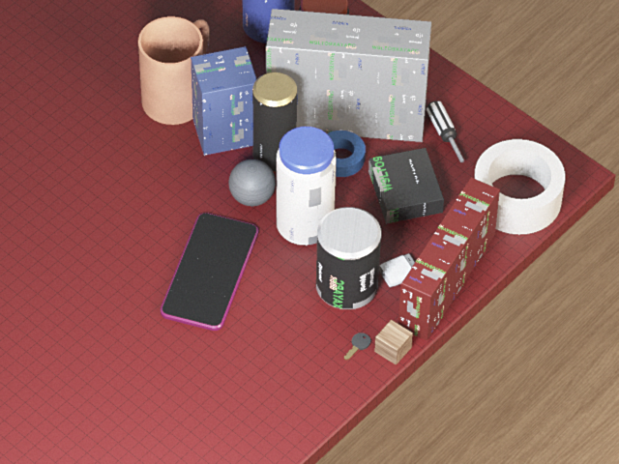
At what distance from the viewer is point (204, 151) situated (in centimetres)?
337.3

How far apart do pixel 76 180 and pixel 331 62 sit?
1.136 ft

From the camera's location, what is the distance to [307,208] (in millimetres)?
3234

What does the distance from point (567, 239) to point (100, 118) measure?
1278mm

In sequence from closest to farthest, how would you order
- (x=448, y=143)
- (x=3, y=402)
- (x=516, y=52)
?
(x=3, y=402) → (x=448, y=143) → (x=516, y=52)

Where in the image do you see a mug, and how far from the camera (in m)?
(169, 67), 3.321 m

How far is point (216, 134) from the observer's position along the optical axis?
3353 mm

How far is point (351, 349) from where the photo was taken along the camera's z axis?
10.515 ft

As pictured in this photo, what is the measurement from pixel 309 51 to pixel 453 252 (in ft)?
1.009

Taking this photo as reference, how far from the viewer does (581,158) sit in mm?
3385

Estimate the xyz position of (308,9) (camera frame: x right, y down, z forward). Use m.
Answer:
(-0.002, -0.275, 3.382)

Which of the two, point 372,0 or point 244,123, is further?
point 372,0

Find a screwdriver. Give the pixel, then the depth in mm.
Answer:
[443,125], 3387 mm

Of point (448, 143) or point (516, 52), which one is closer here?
point (448, 143)

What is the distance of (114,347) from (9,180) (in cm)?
28.3

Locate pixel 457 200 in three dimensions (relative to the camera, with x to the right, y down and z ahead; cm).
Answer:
(17.5, -3.7, 322.8)

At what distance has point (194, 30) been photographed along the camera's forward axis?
335.7cm

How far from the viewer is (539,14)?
4776 mm

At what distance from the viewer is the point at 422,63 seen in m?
3.277
